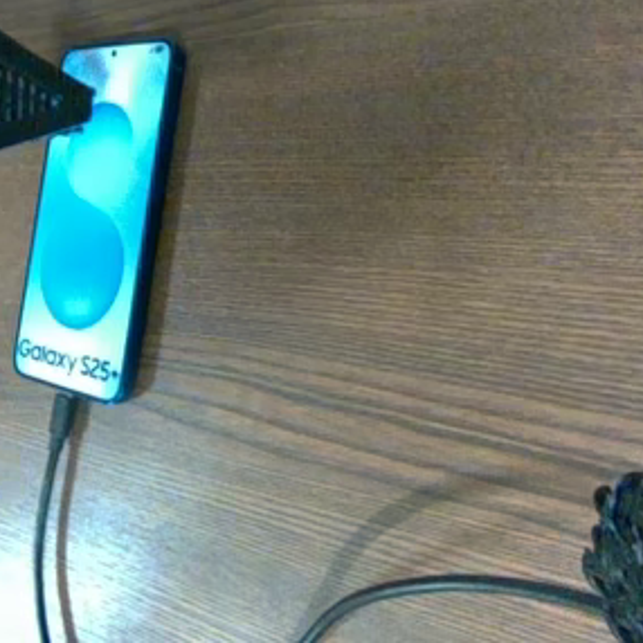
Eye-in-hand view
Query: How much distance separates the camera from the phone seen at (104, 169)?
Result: ~32.8 centimetres
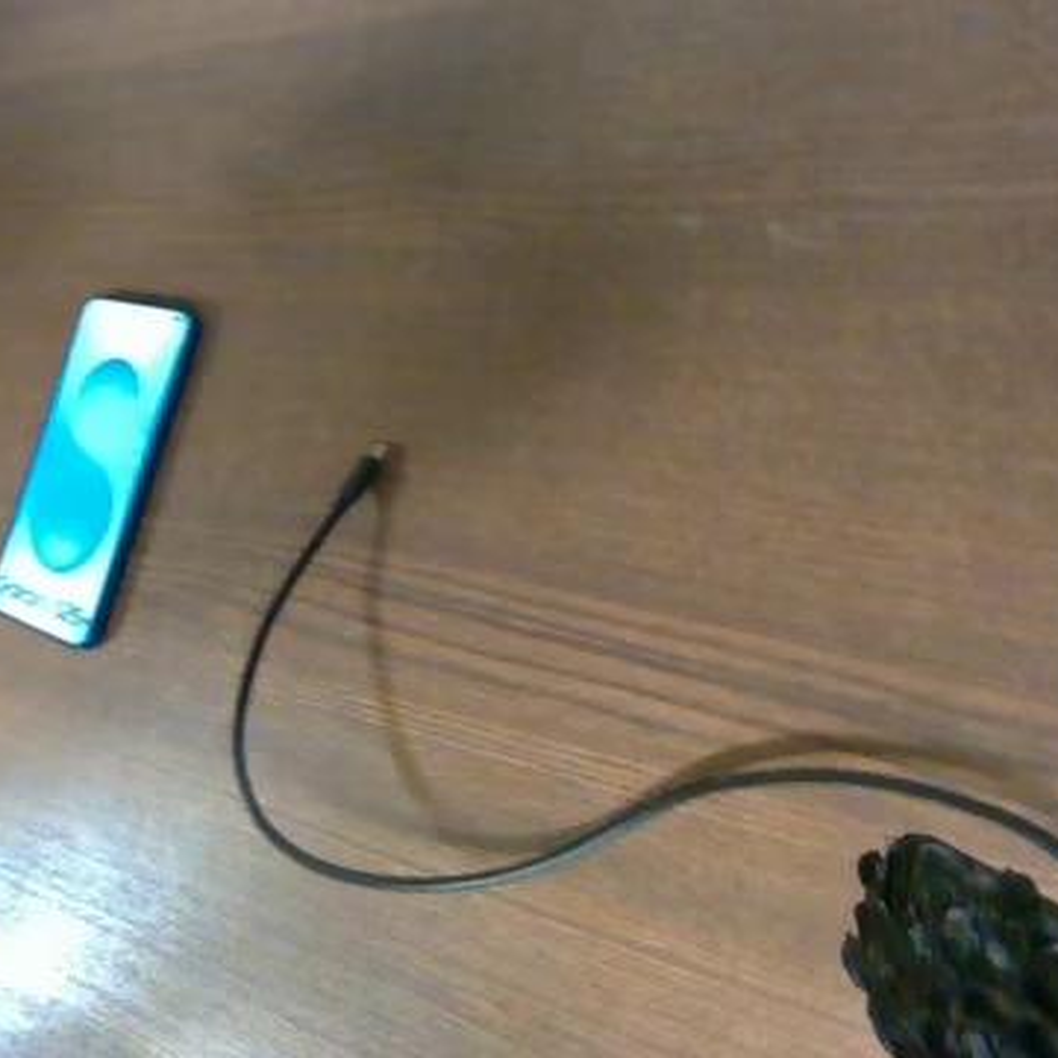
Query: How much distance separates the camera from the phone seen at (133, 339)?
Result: ~44.4 centimetres
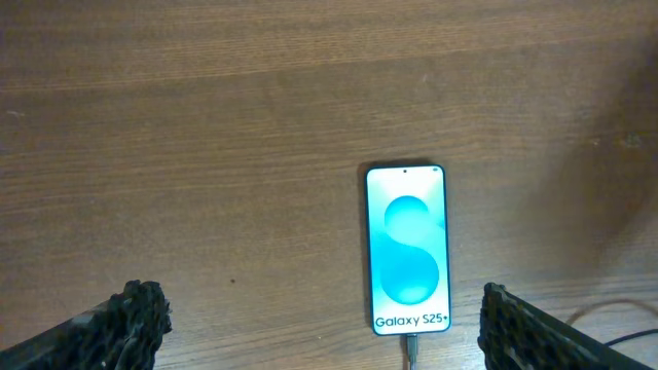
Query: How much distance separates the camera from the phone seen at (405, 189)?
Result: ~31.1 centimetres
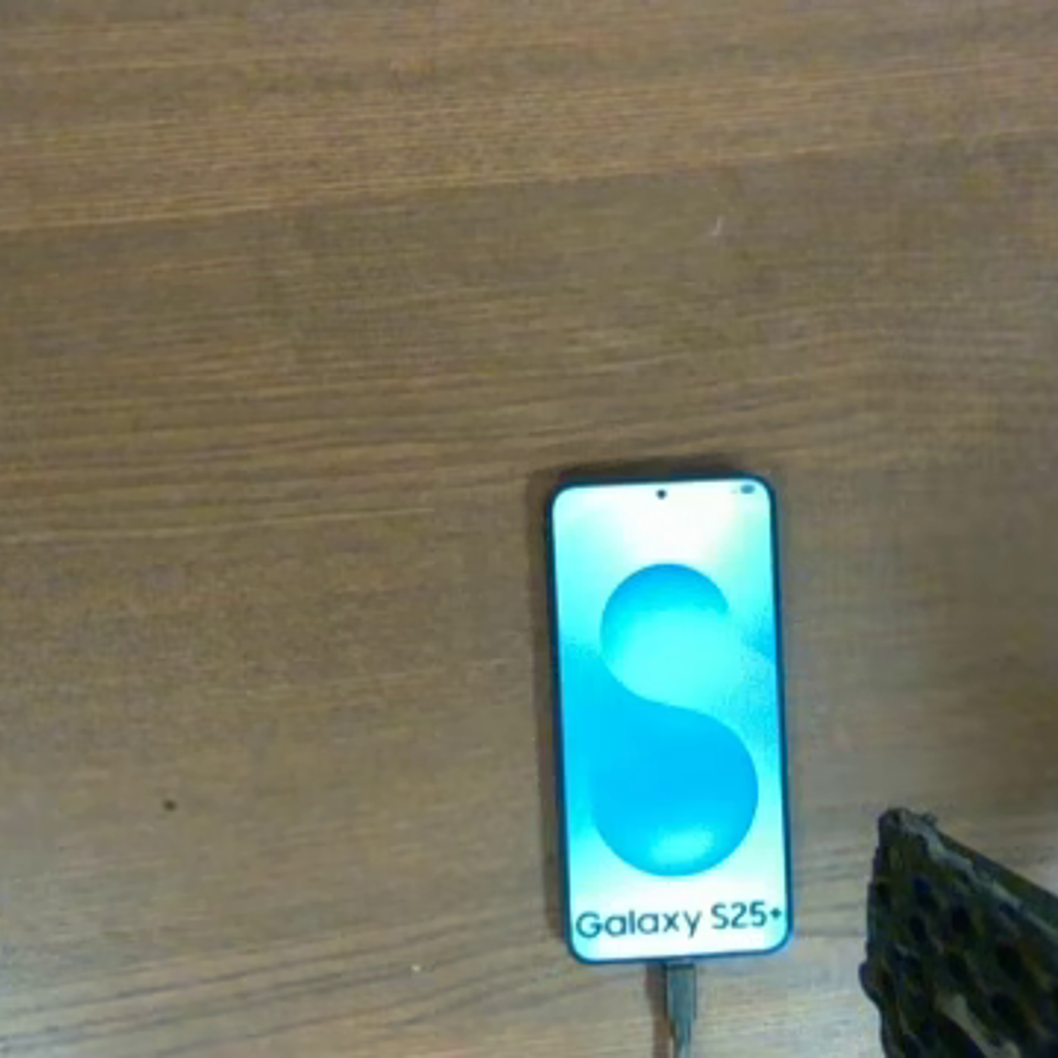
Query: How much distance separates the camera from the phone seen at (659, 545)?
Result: ~31.2 centimetres
